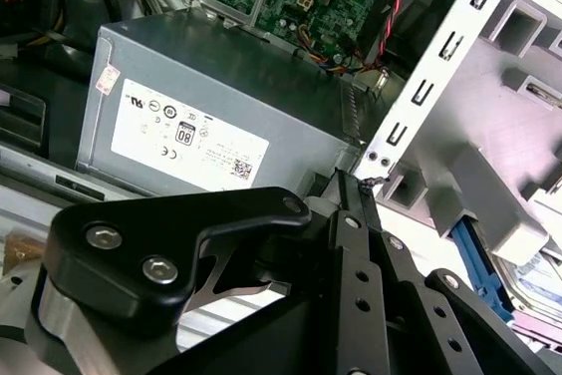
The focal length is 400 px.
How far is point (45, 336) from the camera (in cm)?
8.2
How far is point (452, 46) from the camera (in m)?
0.166
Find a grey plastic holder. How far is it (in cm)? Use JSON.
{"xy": [516, 23], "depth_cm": 28.8}
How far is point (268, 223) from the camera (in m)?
0.102
